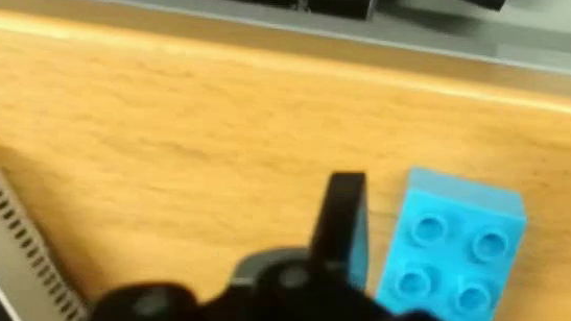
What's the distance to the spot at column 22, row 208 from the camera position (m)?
0.229 m or so.
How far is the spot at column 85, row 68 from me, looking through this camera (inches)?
Its depth is about 8.4 in.
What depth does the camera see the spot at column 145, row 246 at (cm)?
Roughly 22.9 cm.
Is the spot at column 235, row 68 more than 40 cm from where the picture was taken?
No
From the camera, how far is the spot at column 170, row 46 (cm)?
I'd estimate 20.7 cm.
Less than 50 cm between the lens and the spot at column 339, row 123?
Yes
